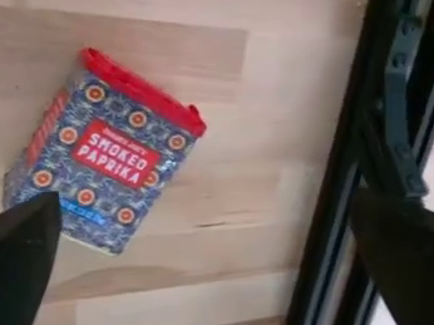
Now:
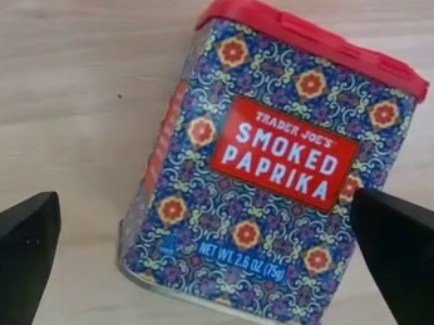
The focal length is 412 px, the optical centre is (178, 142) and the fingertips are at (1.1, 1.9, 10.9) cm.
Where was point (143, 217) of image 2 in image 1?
[23, 179]
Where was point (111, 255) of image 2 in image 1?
out of view
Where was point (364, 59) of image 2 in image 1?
[170, 111]
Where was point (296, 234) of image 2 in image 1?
[116, 200]
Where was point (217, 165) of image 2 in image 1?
[75, 155]
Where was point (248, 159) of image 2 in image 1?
[94, 154]
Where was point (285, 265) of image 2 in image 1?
[106, 216]
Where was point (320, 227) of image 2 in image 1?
[130, 198]
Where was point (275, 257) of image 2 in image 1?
[101, 212]
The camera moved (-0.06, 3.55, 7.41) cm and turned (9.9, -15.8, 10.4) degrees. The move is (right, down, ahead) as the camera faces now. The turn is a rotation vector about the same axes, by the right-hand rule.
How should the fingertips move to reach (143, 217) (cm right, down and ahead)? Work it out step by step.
Same point in image 1: (23, 179)
Lens distortion: small
Without the rotation = (23, 179) rotated by (-9.9, 15.8, -10.4) degrees = (155, 265)
Disparity in y = 265 - 217 = 48 px
Pixels from centre = 265 - 142 = 123 px
Depth = (focal length * move down - pixels from centre * move ahead) / disparity = (412 * 3.55 - 123 * 7.41) / 48 = (1462.6 - 911.43) / 48 = 551.17 / 48 = 11.5 cm
Right of the camera = (x - centre x) * depth / focal length = (143 - 178) * 11.5 / 412 = -1.0 cm
Down from the camera = (y - centre y) * depth / focal length = (217 - 142) * 11.5 / 412 = 2.1 cm
Offset = (right, down, depth) - fingertips = (-1.0, 2.1, 11.5) - (1.1, 1.9, 10.9) = (-2.1, 0.2, 0.6) cm
Is that point where the fingertips would close? maybe
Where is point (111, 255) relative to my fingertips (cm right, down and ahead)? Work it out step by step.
Same point in image 1: out of view, so can't triangulate
Depth by eye ≈ 15.5 cm
Right of the camera = (x - centre x) * depth / focal length = (111 - 178) * 15.5 / 412 = -2.5 cm
Down from the camera = (y - centre y) * depth / focal length = (255 - 142) * 15.5 / 412 = 4.3 cm
Offset = (right, down, depth) - fingertips = (-2.5, 4.3, 15.5) - (1.1, 1.9, 10.9) = (-3.6, 2.4, 4.6) cm
Is that point where the fingertips would close? no
